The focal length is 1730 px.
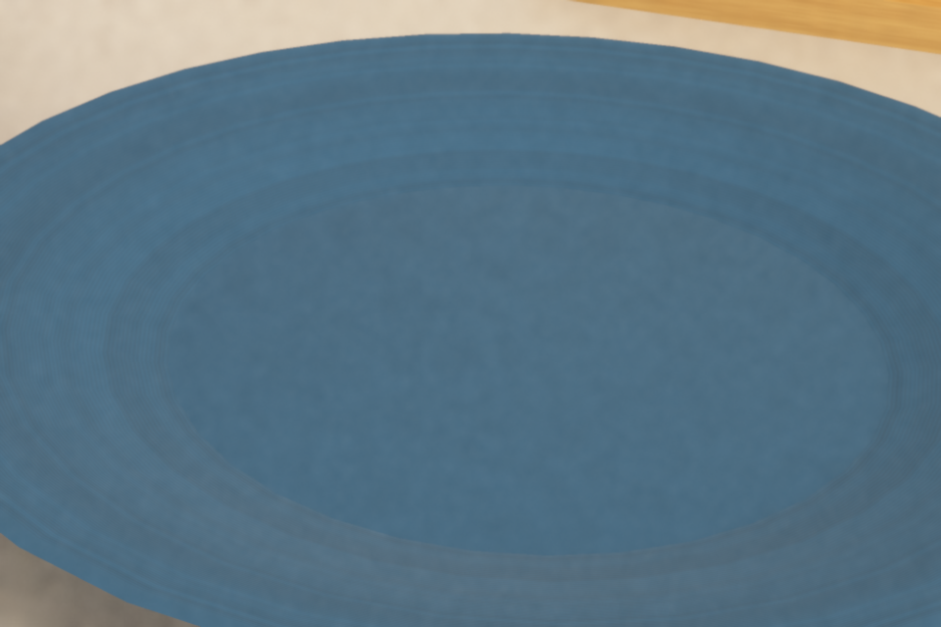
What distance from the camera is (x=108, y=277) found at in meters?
0.344

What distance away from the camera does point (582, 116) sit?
0.414 metres

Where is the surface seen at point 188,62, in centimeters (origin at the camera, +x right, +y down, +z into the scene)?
(-7.6, -6.8, 47.0)

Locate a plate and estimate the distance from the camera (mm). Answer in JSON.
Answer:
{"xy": [479, 340], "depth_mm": 336}

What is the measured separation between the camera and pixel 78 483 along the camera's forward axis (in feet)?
0.895

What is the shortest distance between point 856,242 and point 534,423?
98 mm

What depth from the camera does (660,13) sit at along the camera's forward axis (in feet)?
1.686

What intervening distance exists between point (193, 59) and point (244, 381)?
0.175 meters

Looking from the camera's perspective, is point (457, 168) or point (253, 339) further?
point (457, 168)

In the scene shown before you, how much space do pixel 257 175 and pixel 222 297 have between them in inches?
1.86

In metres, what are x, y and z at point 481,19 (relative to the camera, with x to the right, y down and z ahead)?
(0.003, -0.086, 0.506)

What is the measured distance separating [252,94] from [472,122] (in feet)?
0.172

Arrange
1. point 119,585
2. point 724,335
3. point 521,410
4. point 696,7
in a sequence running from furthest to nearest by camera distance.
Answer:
point 696,7 → point 724,335 → point 521,410 → point 119,585

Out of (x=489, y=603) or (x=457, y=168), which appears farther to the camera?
(x=457, y=168)

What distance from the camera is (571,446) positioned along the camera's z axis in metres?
0.305

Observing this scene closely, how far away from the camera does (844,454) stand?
0.305 m

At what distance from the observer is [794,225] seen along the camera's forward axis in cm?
37.9

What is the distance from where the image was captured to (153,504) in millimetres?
274
